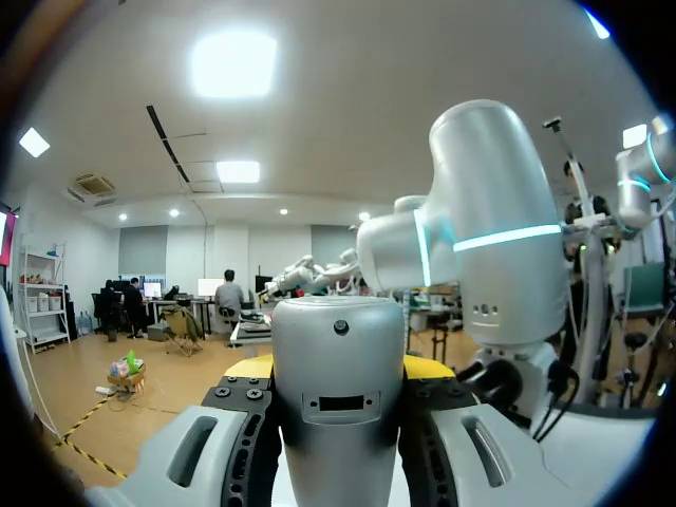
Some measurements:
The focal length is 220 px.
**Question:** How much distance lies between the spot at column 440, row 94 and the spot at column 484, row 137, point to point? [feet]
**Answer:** approximately 7 ft

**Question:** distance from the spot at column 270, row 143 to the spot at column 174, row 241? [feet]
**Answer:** approximately 12 ft

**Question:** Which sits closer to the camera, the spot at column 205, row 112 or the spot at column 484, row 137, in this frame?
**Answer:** the spot at column 484, row 137

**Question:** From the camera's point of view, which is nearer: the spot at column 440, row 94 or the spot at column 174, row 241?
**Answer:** the spot at column 440, row 94

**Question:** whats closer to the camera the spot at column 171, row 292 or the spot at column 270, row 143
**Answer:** the spot at column 270, row 143

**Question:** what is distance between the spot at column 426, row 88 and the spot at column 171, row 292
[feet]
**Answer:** approximately 17 ft

